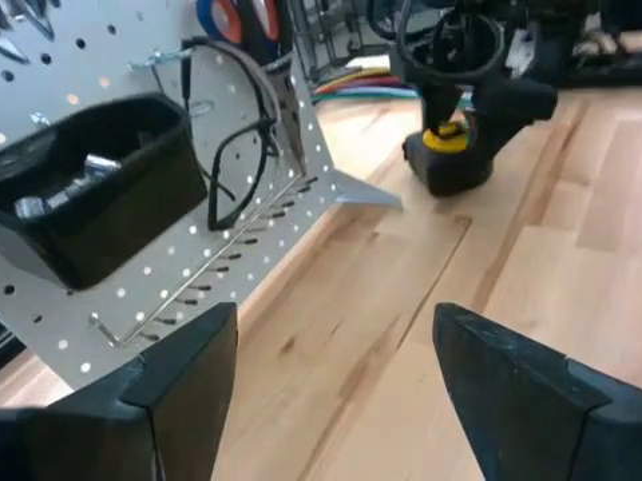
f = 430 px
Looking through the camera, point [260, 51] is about 13.7 in away.
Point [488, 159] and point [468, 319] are 14.9 in apart.
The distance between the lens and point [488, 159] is 17.2 in.
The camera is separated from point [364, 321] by 14.1 in.
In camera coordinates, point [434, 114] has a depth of 17.9 in.
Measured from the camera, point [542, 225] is 15.5 in away.
